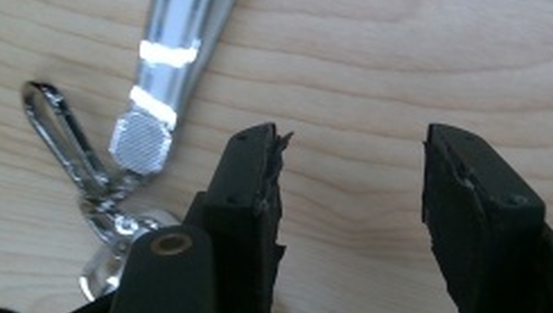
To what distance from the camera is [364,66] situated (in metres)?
0.146

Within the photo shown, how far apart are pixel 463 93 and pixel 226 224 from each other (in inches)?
3.86

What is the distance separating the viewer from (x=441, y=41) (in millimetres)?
142

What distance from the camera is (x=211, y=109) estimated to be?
0.155 m

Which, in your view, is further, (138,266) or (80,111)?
(80,111)

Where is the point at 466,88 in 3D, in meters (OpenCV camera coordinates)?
(0.057, -0.020, 0.142)

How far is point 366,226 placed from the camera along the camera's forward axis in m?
0.152

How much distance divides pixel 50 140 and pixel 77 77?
0.071ft

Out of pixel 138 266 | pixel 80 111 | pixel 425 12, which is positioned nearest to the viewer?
pixel 138 266

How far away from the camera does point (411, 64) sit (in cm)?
14.4

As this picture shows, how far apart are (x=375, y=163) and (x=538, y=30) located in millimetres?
62

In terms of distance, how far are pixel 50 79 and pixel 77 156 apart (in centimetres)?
2.6

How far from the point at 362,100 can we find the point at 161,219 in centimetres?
7.3

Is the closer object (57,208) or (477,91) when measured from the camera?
(477,91)

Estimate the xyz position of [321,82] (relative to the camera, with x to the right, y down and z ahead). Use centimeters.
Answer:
(1.4, -2.3, 14.8)

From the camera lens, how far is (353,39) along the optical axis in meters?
0.145

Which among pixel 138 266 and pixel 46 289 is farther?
pixel 46 289

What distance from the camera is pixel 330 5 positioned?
0.476ft

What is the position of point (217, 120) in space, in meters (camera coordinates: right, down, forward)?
(-0.018, -0.011, 0.155)

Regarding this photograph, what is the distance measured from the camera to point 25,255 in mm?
171

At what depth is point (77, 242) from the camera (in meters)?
0.168

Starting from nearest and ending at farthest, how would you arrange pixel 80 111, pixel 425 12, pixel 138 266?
pixel 138 266, pixel 425 12, pixel 80 111

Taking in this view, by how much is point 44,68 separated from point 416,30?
0.387 feet
